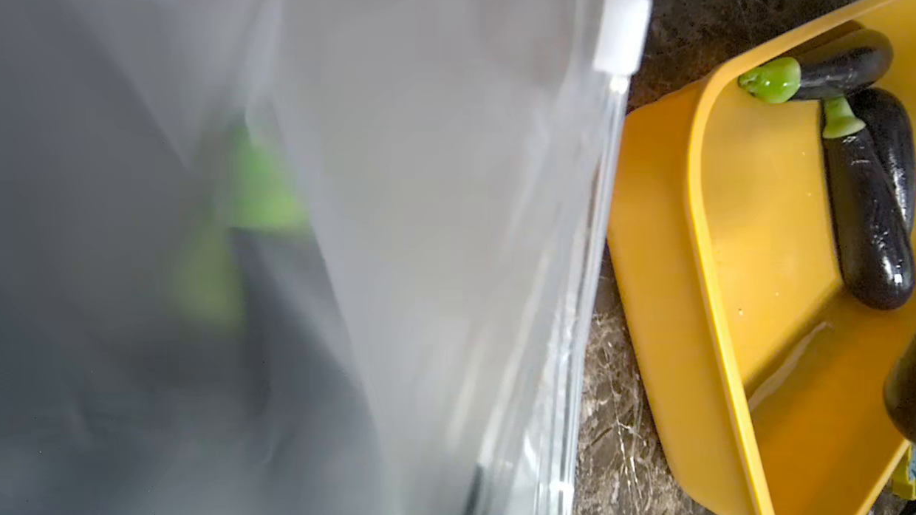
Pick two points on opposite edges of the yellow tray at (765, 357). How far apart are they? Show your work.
Real size ≈ 25.2 cm
Edges: (761, 45), (870, 505)
Size in the image = √((870 - 761)² + (505 - 45)²) = 473 px
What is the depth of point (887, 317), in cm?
39.6
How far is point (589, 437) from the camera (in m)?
0.272
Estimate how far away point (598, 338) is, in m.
0.278
